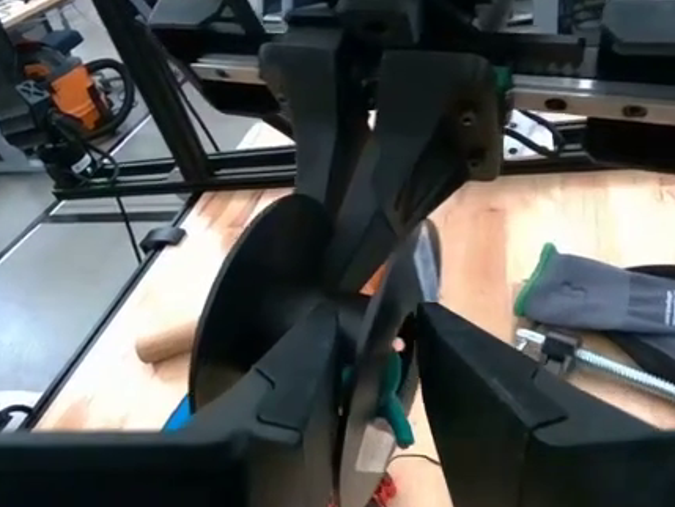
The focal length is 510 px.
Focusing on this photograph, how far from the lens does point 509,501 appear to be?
0.215 ft

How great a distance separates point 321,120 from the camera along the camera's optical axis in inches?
6.03

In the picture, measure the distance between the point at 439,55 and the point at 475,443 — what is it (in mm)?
100

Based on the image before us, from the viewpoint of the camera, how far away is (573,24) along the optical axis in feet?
7.700

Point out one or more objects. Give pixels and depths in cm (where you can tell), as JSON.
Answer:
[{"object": "long bolt", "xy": [622, 370], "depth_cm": 35.1}, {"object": "green cord", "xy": [397, 419]}, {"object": "black glove", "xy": [674, 317], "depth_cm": 36.5}]

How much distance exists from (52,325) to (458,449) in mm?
2157

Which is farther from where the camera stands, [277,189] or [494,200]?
[277,189]

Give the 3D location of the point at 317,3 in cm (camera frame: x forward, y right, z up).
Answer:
(16.2, -0.7, 8.1)

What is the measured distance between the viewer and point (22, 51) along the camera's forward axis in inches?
112.01

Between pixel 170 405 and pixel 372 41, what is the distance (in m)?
0.383

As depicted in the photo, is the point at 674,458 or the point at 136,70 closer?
the point at 674,458

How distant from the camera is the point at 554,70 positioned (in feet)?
0.471

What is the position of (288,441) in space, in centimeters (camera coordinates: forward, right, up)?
(5.5, -0.5, -2.0)

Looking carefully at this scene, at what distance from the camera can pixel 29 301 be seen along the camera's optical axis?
6.822ft

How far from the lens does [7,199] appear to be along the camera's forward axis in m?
2.874

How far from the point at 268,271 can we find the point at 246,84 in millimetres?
108

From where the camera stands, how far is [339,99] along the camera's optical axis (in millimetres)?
151
